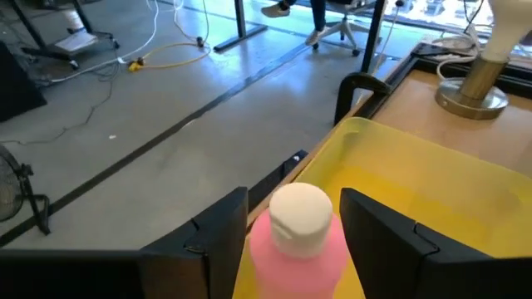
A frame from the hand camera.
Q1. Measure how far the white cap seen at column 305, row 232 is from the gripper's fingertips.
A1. 1.4 centimetres

